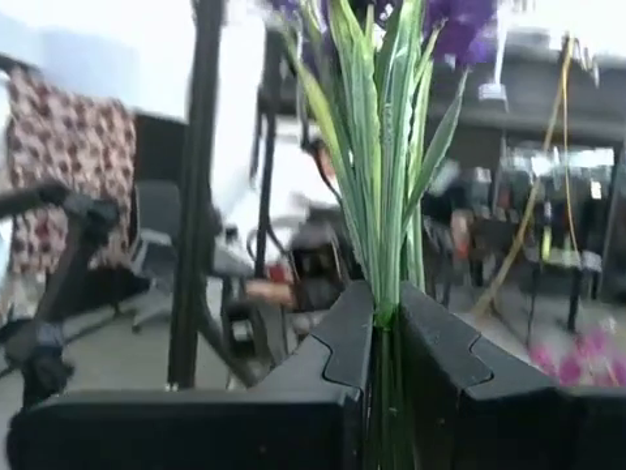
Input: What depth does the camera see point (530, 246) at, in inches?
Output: ~173.7 in
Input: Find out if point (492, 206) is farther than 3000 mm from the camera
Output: yes
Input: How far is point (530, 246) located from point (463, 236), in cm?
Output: ~82.6 cm
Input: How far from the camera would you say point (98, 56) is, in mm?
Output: ~4318 mm
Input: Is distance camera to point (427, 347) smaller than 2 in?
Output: no
